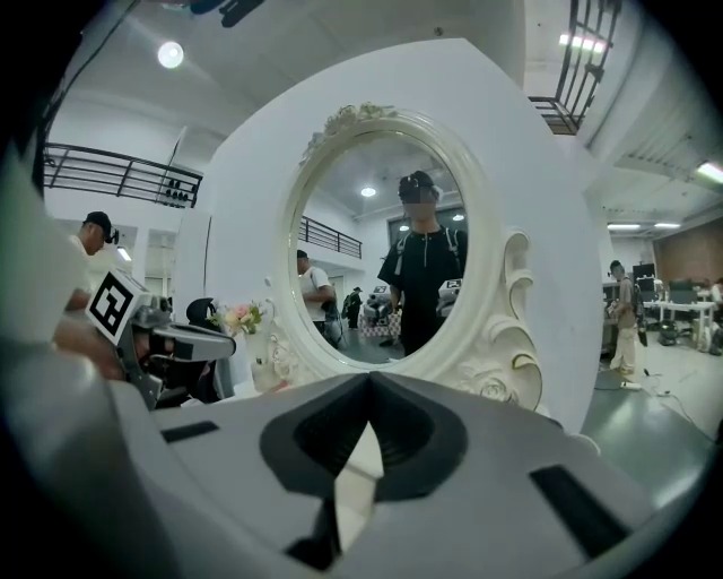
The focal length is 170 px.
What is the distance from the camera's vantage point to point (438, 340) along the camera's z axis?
0.244 m

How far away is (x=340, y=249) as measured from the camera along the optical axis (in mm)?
420

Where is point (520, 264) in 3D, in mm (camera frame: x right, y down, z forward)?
(221, -34, 193)

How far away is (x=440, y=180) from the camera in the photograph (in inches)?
11.26

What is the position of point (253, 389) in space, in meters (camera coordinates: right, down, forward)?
(-0.320, 0.293, 0.395)

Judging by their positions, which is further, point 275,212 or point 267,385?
point 275,212

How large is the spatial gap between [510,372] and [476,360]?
56 mm

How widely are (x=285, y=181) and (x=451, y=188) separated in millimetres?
501

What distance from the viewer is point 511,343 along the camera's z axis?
19.6 centimetres

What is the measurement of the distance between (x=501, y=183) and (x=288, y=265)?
529mm

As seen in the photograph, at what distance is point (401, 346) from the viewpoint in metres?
0.323

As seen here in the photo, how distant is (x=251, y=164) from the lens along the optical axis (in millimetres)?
701

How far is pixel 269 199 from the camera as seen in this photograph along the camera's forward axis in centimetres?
52.9

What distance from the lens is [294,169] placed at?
0.454 metres

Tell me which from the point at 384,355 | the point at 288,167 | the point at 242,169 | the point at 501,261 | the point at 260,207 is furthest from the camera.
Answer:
the point at 242,169

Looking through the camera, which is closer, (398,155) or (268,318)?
(398,155)

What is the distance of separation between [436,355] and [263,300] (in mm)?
507

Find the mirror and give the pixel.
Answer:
(395, 261)
